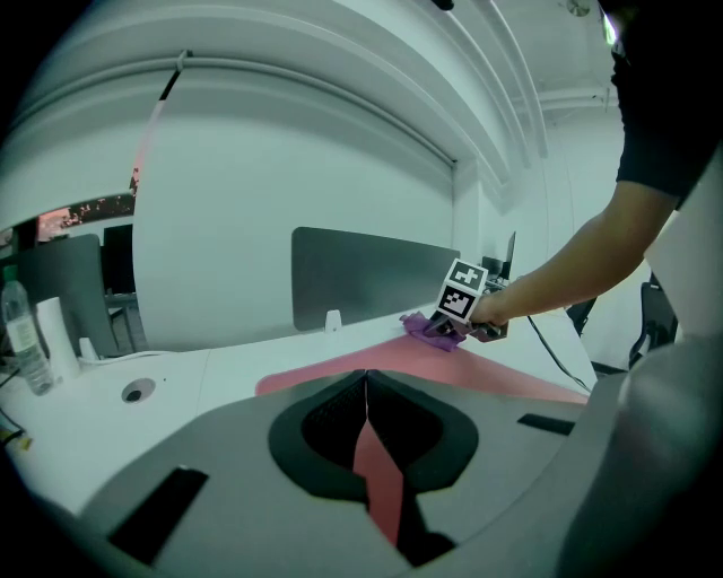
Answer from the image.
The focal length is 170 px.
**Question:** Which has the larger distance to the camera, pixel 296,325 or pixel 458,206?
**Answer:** pixel 458,206

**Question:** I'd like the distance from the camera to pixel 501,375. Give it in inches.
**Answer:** 9.6

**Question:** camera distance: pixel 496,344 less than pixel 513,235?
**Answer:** Yes.

